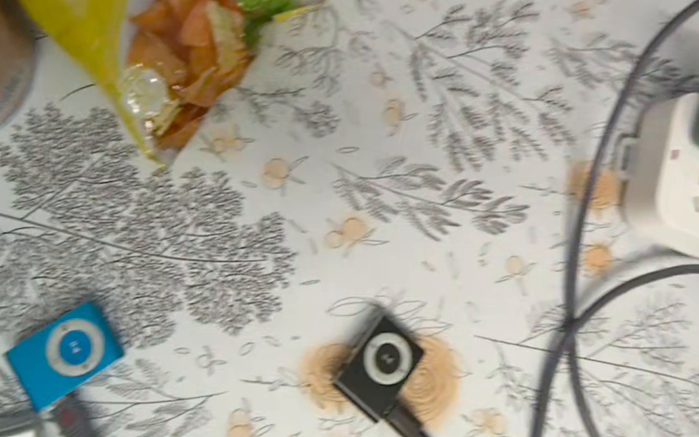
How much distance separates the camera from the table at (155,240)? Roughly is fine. 10 inches
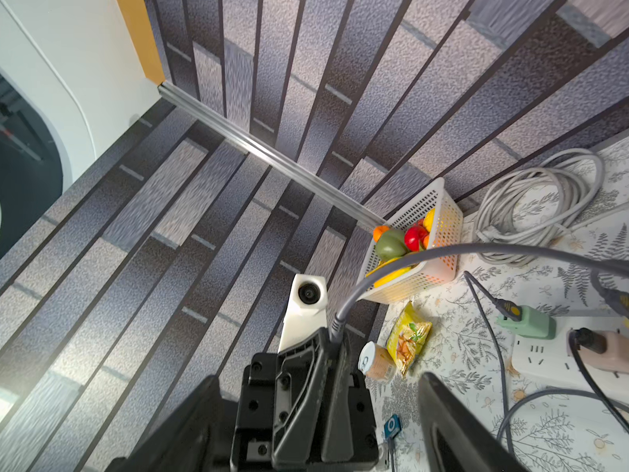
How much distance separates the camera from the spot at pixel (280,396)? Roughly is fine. 7 inches
